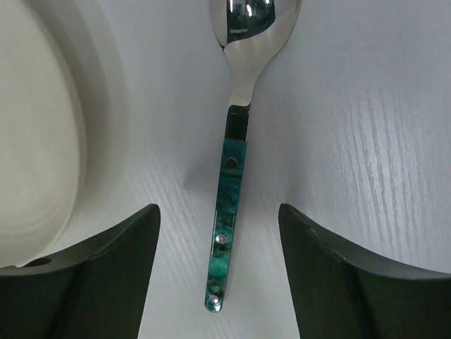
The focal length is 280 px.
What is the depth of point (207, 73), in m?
0.143
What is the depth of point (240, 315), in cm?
18.3
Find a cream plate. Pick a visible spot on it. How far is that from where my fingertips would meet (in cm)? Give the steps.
Where the fingertips would meet: at (218, 209), depth ≈ 14.9 cm
Cream plate: at (42, 127), depth ≈ 16.7 cm
Ahead = object depth - fingertip depth = 16.7 - 14.9 = 1.8 cm
Right of the fingertips ≈ -10.8 cm
Down from the fingertips ≈ -4.7 cm
Total distance = √(ahead² + right² + down²) = √(1.8² + (-10.8)² + (-4.7)²) = 11.9 cm
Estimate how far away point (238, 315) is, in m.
0.183
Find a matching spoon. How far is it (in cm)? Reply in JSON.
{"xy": [232, 177], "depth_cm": 14.8}
